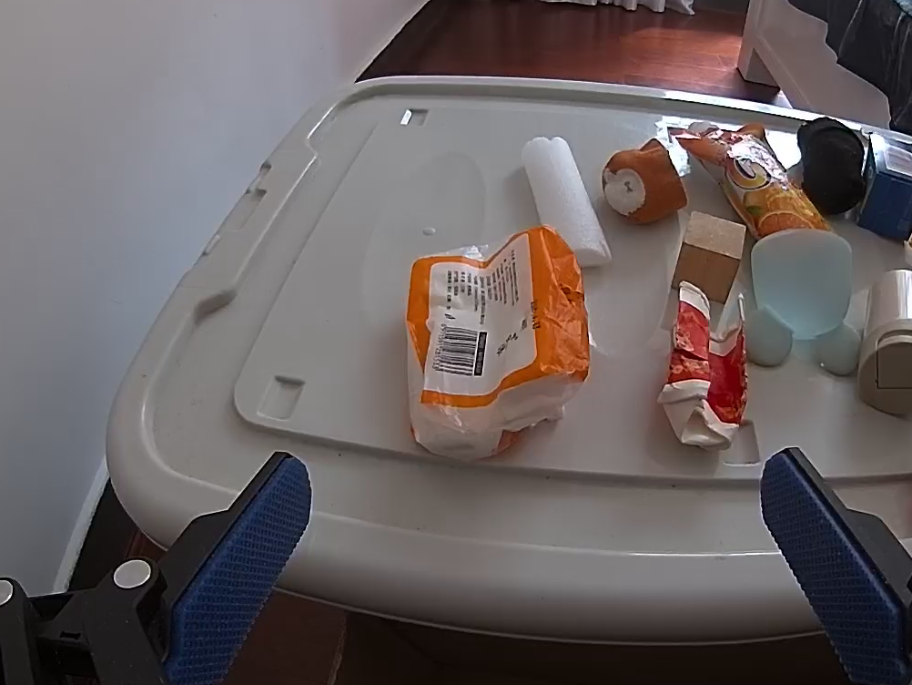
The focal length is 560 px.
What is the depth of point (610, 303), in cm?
31.2
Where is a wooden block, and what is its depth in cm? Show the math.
Pixel: (713, 245)
Edge pixels: (680, 248), (739, 265)
Apparent size = √((739 - 680)² + (265 - 248)²) = 61 px
True size ≈ 3.5 cm
Depth = focal length · true size / apparent size = 560 · 3.5 / 61 = 32.1 cm
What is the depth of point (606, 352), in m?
0.287
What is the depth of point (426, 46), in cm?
150.5
